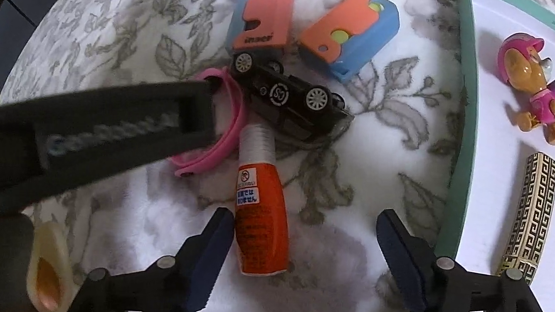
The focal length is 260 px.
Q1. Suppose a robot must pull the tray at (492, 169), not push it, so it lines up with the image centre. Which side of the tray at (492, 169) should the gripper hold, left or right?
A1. left

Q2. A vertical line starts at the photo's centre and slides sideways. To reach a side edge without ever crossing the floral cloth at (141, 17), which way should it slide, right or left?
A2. right

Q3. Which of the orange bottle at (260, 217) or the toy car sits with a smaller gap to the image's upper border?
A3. the toy car

